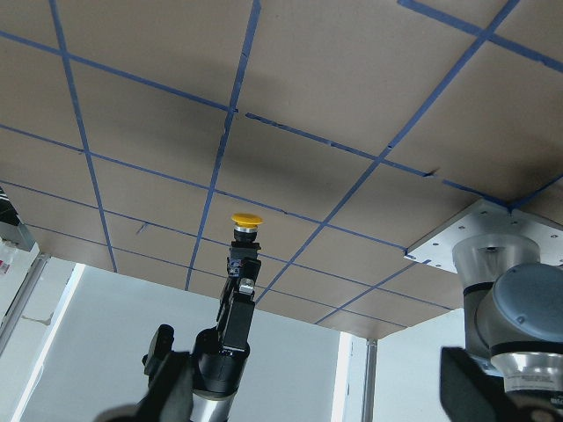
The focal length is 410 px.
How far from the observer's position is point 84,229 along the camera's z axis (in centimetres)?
110.3

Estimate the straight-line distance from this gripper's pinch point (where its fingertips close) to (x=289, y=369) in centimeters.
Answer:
174.1

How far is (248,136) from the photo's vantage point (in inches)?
25.47

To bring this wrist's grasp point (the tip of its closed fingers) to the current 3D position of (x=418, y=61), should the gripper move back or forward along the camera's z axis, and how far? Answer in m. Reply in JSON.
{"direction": "forward", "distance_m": 0.316}

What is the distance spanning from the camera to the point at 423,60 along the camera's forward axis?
0.474 m

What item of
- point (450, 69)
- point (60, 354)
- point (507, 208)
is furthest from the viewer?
point (60, 354)

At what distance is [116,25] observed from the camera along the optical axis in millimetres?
508

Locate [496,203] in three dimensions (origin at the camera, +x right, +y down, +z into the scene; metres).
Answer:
(0.354, -0.013, 0.678)

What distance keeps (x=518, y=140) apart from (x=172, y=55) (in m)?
0.475

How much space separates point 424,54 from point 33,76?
558 millimetres

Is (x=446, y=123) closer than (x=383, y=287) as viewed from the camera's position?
Yes

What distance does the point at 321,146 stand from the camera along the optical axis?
25.08 inches

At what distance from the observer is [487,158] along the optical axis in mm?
594

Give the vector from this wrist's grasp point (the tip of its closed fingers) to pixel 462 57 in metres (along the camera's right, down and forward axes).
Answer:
(0.190, -0.231, 0.301)

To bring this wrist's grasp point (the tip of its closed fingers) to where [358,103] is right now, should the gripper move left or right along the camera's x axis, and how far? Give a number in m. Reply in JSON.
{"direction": "right", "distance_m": 0.089}

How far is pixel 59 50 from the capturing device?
56.1cm

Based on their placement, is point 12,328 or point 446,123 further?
point 12,328

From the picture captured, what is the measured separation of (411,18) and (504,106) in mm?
175

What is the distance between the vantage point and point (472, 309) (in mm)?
708

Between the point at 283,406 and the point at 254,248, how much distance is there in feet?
4.479

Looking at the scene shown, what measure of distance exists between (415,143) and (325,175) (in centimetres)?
16.3

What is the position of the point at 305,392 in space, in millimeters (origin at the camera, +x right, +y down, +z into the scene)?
(96, 783, 1764)

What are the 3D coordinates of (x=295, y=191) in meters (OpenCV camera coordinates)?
(0.022, -0.037, 0.759)

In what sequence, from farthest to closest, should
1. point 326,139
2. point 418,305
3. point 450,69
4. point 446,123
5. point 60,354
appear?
point 60,354, point 418,305, point 326,139, point 446,123, point 450,69

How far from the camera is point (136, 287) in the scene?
5.808ft

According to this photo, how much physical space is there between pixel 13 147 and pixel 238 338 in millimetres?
610

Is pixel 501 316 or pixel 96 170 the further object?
pixel 96 170
